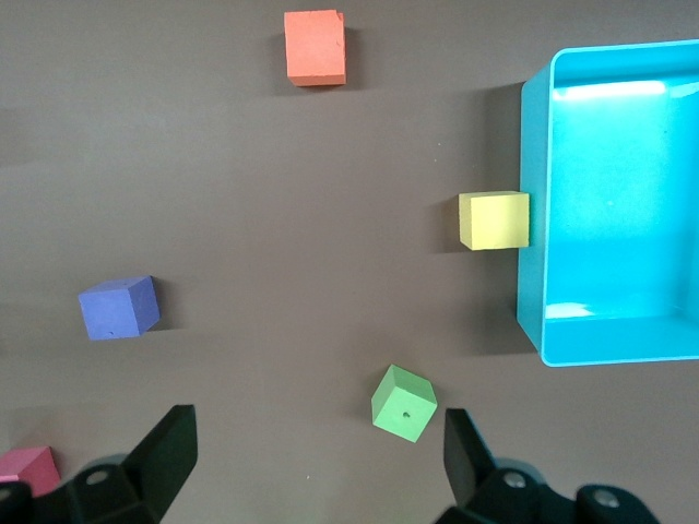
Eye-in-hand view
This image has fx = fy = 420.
### how far till the fingertips are even with the top block seen at (314, 33)
(in millimetres) Number only.
294

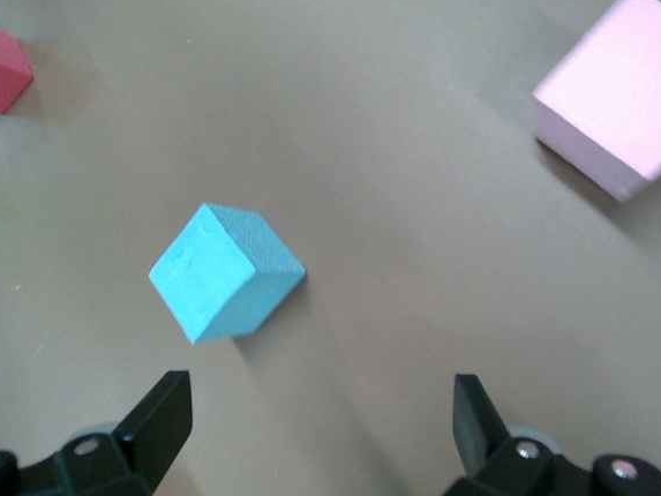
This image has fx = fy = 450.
### how far till the fingertips are even with the top block seen at (633, 95)
(in millimetres) Number only.
38

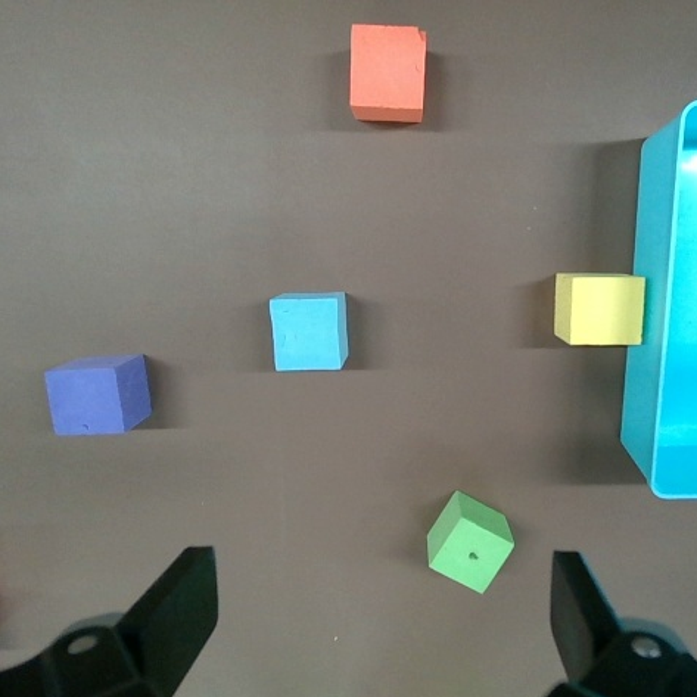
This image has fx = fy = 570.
### how far till the fingertips are even with the top block seen at (388, 55)
(in millimetres) Number only.
320

